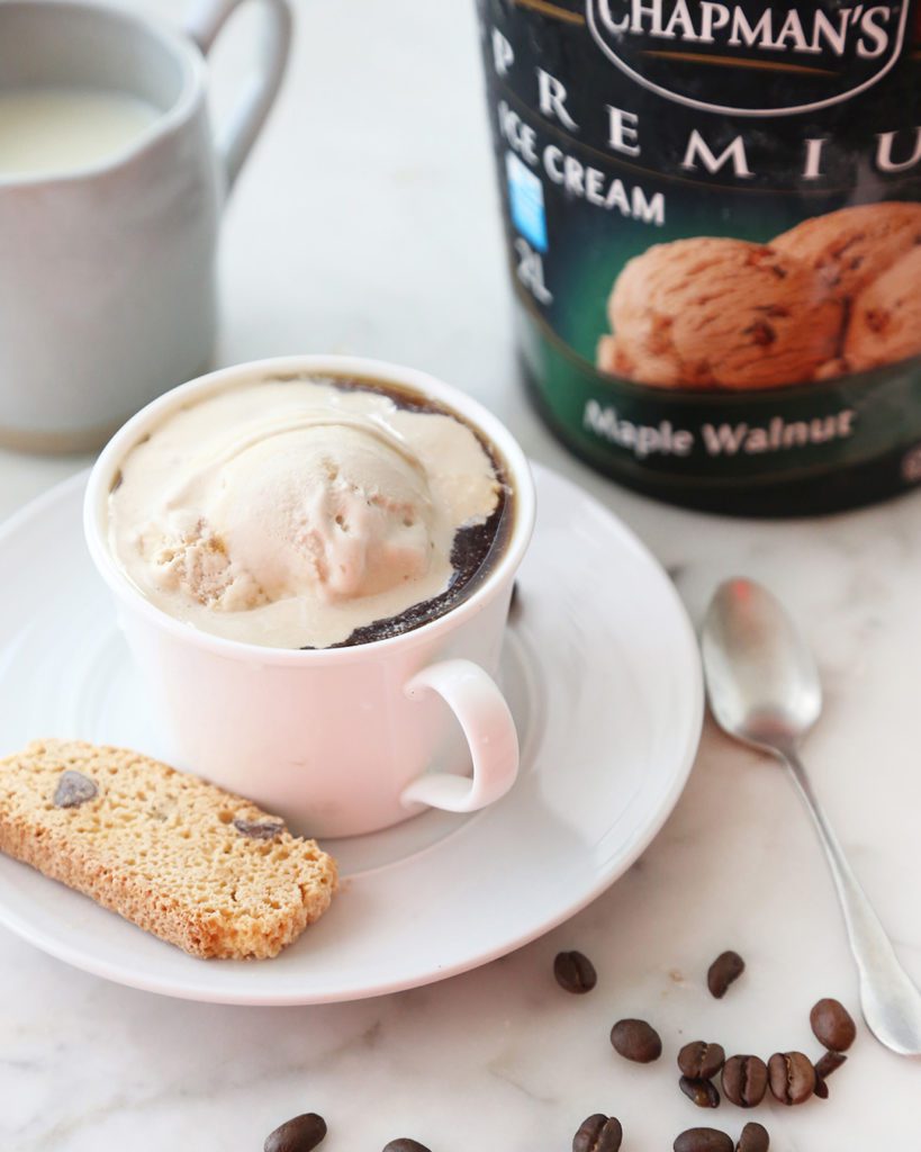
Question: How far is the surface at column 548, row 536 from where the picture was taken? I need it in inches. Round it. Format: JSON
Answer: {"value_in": 20}

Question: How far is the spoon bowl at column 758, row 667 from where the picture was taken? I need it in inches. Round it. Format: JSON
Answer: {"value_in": 19}

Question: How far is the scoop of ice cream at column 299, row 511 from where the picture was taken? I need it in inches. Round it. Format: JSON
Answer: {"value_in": 16}

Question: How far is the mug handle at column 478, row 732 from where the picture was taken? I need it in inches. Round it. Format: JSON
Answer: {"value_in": 16}

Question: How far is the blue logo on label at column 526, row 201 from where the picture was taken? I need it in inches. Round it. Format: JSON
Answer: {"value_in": 19}

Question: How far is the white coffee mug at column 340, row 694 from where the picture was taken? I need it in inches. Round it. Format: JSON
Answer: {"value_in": 16}

